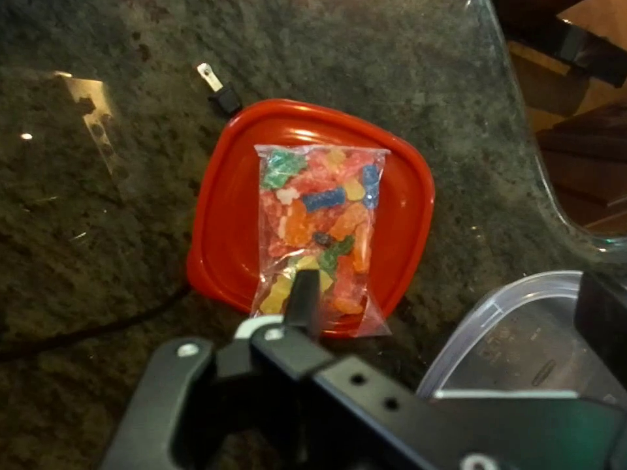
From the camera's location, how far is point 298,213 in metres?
0.308

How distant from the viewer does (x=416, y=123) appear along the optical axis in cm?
32.3

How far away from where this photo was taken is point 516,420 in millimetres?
86

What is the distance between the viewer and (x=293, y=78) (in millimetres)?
327

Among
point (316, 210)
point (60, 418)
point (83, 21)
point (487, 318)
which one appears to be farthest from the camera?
point (60, 418)

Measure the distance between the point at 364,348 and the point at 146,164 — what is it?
208mm

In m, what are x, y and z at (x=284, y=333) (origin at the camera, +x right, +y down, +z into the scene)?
(-0.007, 0.024, 0.117)

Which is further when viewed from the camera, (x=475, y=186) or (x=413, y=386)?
(x=413, y=386)

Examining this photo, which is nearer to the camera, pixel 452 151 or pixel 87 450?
pixel 452 151

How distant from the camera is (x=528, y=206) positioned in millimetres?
325

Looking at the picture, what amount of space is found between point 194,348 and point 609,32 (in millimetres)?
1284

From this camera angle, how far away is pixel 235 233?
343mm

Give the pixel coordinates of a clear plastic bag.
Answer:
(323,228)

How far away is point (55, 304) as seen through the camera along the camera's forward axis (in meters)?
0.387

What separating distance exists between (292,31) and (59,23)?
0.515 ft

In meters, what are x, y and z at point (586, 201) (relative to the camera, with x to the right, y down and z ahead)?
(0.301, -0.037, 0.506)

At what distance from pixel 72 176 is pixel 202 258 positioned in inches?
4.46

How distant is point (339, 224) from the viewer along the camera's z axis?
0.314m
